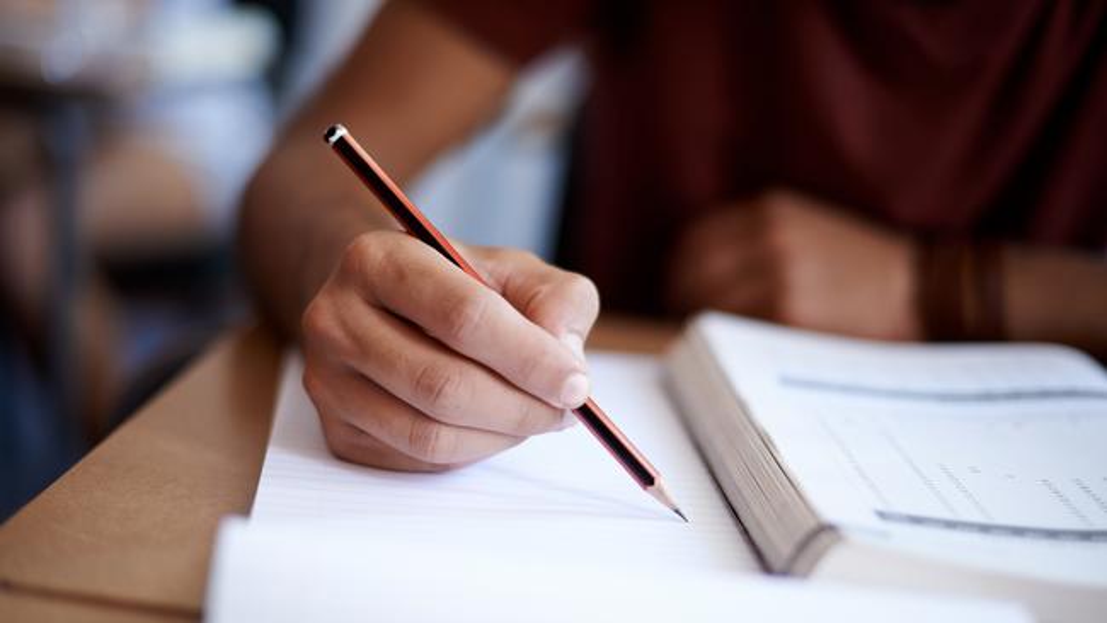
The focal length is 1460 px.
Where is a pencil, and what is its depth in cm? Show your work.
Pixel: (453, 254)
Edge pixels: (327, 128), (685, 520)
Size in the image = √((685 − 327)² + (520 − 128)²) = 531 px
Actual size ≈ 17.4 cm
Distance = focal length × actual size / size in the image = 1460 × 17.4 / 531 = 47.8 cm
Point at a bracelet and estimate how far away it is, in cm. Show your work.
Pixel: (961, 290)
Edge pixels: (952, 242), (969, 339)
Size in the image = √((969 − 952)² + (339 − 242)²) = 98 px
Actual size ≈ 4.7 cm
Distance = focal length × actual size / size in the image = 1460 × 4.7 / 98 = 70.0 cm
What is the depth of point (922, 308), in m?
0.700
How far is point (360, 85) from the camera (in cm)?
75.0
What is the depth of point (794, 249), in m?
0.712
